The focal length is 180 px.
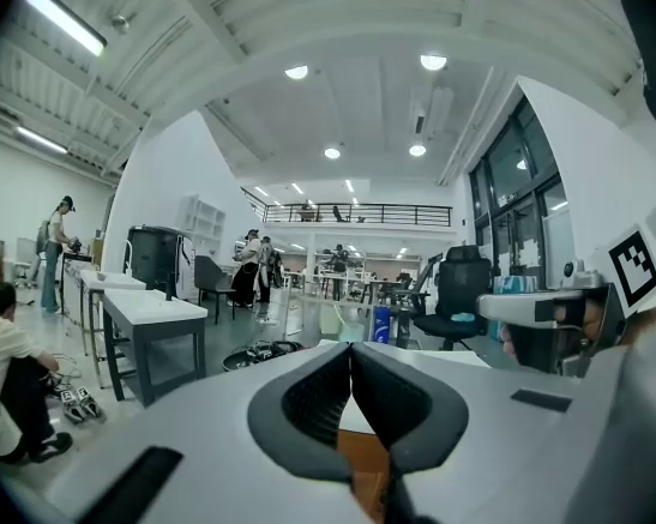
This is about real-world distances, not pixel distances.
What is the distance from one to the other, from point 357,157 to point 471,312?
6.09 m

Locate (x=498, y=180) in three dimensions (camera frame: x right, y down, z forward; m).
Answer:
(4.065, -1.968, 3.043)

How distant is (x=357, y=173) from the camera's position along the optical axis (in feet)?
19.46

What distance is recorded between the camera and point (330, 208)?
6.62 metres

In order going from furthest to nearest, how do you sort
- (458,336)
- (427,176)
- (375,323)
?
1. (427,176)
2. (458,336)
3. (375,323)

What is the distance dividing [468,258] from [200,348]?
6.810ft

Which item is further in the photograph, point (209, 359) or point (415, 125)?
point (415, 125)

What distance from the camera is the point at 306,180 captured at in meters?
6.47

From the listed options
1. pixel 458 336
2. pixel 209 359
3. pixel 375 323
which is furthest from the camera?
pixel 209 359

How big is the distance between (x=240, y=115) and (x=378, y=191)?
5.06 metres

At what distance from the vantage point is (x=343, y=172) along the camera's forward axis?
237.77 inches

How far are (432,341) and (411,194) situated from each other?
5300mm

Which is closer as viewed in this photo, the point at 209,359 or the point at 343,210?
the point at 209,359

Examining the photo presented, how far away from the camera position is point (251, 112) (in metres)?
4.04

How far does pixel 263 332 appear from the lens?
1965 mm

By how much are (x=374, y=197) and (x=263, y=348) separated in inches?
237.11

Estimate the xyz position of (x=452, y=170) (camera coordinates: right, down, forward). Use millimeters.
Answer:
(3946, -2932, 4620)

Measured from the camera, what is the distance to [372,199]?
609.4 cm

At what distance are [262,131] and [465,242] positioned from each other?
7.07 meters

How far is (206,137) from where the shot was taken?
2.61m

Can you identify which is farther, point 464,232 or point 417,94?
point 464,232

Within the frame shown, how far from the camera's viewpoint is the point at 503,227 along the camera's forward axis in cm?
295.5

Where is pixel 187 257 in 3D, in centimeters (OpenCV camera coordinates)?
(-173.2, -4.7, 197.4)
